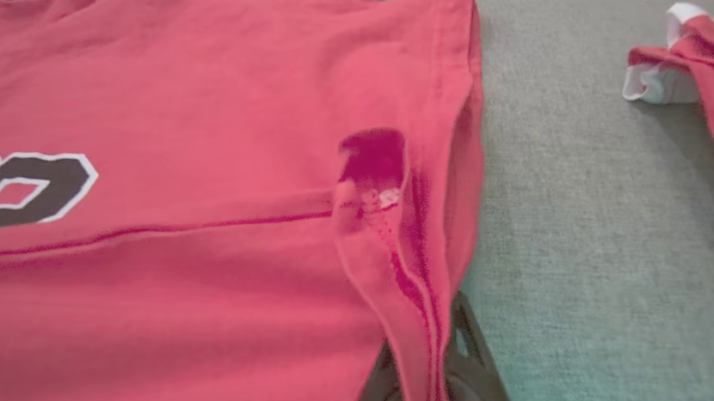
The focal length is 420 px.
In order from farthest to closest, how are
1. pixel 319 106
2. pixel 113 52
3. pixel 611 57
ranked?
pixel 113 52 → pixel 611 57 → pixel 319 106

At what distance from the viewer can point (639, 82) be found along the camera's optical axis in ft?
0.565

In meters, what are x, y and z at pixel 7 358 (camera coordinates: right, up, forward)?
(-0.090, -0.041, 0.117)

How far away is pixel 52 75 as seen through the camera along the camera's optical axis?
215 millimetres

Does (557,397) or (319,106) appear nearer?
(557,397)

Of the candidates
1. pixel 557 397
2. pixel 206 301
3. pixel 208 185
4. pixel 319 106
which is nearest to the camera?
pixel 557 397

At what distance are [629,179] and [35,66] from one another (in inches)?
10.23

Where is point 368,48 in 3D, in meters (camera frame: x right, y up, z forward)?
(0.006, 0.065, 0.197)

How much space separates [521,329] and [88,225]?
13.4 cm

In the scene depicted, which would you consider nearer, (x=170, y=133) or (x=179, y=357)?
(x=179, y=357)

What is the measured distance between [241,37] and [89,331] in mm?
146

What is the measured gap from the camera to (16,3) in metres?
0.260

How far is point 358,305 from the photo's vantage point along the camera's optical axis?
0.111m

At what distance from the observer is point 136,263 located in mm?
132

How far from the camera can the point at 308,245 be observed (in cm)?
12.2

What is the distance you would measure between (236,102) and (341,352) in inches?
4.59

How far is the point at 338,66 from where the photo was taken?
19.1 centimetres

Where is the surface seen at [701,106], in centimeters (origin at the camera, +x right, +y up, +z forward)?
(14.9, 4.3, 16.9)

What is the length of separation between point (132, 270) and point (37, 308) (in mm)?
25

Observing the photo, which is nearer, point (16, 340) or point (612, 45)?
point (16, 340)

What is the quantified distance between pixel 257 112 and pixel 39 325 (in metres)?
0.099

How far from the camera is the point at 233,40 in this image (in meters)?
0.215

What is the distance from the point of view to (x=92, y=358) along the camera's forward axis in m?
0.115
